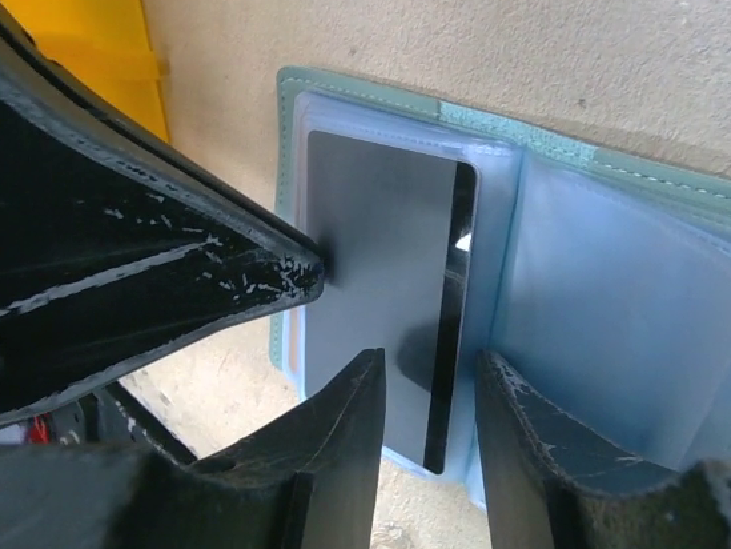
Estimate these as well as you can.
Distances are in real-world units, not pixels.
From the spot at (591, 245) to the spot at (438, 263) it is 37 mm.
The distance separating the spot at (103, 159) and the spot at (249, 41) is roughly 92 mm.
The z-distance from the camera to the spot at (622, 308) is 113 mm.
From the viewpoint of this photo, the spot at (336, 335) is 172 mm away.
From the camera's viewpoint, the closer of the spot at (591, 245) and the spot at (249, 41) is the spot at (591, 245).
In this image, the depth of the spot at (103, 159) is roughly 114 mm.
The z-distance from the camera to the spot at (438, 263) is 139 mm.
